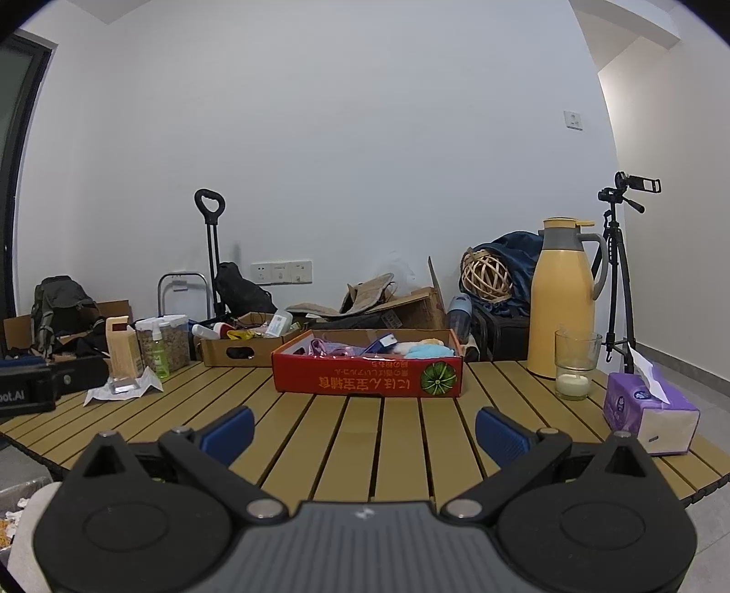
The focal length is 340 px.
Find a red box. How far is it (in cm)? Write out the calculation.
Location: (414, 377)
Endpoints: (272, 361), (462, 363)
Apparent size = √((462 − 272)² + (363 − 361)²) = 190 px
Real size ≈ 31.9 cm
Depth = focal length × real size ÷ apparent size = 340 × 31.9 ÷ 190 = 57.1 cm
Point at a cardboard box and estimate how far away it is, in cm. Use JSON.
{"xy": [219, 353], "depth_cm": 74.6}
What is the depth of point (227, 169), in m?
1.251
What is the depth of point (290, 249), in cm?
129.8
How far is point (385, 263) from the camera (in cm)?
125.8
